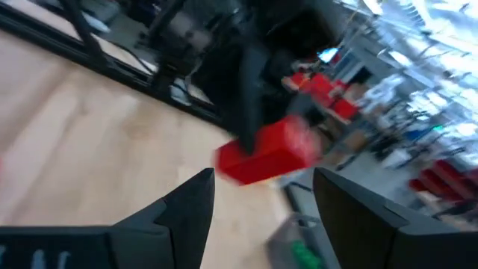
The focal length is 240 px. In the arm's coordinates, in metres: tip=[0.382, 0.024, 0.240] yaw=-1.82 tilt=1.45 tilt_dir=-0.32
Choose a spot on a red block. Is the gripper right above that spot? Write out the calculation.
Red block: at (287, 146)
Where the gripper would land: below the image
Offset right in the image ~ 0.018 m
Offset up in the image ~ 0.032 m
Image right, in the arm's axes = (cos(yaw), sin(yaw)) = (cos(-1.82), sin(-1.82)) = (-0.247, -0.969)
Image up, in the arm's axes = (-sin(yaw), cos(yaw)) = (0.969, -0.247)
Move = offset right * image right + offset up * image up = 0.018 * (-0.247, -0.969) + 0.032 * (0.969, -0.247) = (0.027, -0.025) m
Target = tip + move = (0.382, 0.024) + (0.027, -0.025) = (0.409, -0.001) m
Length of the move = sqrt(0.027**2 + (-0.025)**2) = 0.037 m
Lined up (within 0.02 m)? 0.037 >= 0.02, so no
